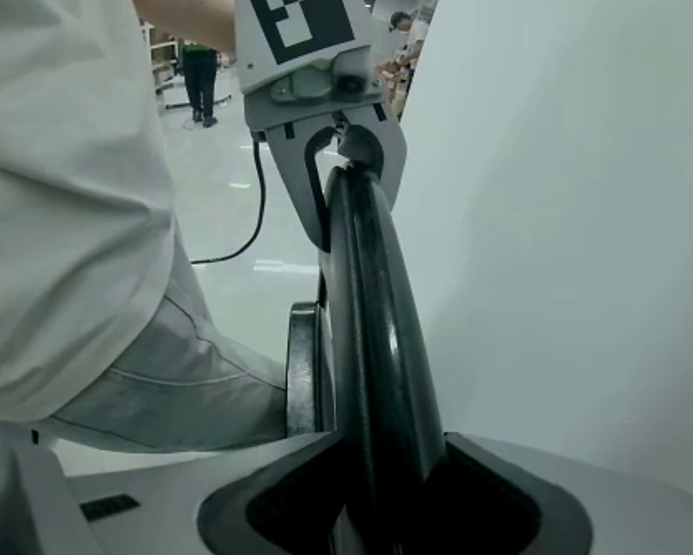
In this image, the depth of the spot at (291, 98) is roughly 156 mm.
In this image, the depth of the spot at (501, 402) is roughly 241 mm.
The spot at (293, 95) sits 155 mm from the camera.
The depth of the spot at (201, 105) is 3093 mm.
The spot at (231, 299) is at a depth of 1299 mm.
